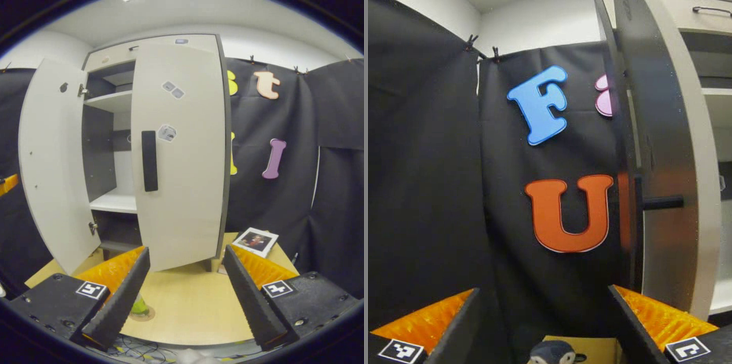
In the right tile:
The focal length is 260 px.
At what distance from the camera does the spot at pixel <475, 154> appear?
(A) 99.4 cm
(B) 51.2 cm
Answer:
(A) 99.4 cm
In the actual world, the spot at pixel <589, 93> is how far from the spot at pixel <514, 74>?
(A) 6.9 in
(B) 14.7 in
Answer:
(B) 14.7 in
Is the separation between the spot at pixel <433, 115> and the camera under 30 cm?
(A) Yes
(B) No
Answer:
(B) No
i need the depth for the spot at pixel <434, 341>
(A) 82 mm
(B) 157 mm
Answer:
(A) 82 mm
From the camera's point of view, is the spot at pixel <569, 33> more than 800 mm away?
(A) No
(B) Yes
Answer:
(B) Yes
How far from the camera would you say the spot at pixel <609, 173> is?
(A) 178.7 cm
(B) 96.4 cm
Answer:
(B) 96.4 cm
